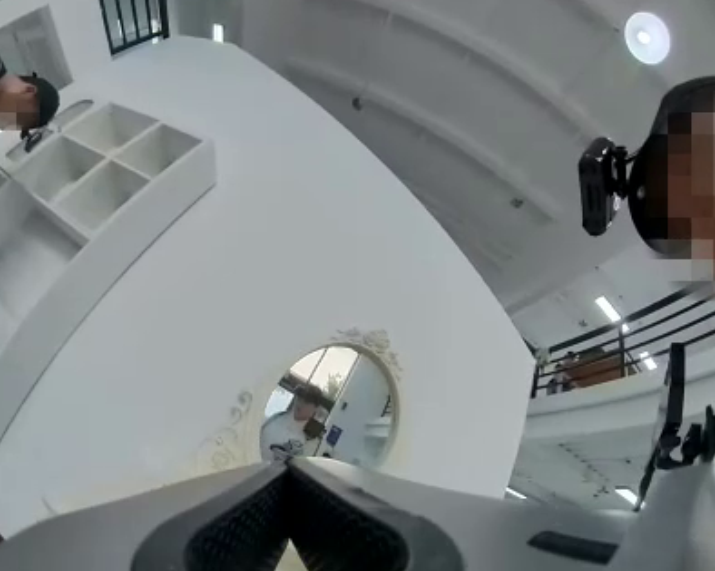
What distance is the spot at pixel (142, 100) from the camera at, in cm? Just the number.
Answer: 137.7
How far is the spot at pixel (142, 100) located from the spot at pixel (62, 261), in cm? Just the number.
Answer: 139.1
Need the camera-distance difference: the spot at pixel (479, 258) minus the spot at pixel (530, 189). Use cm. Just the number.
Answer: 128.1
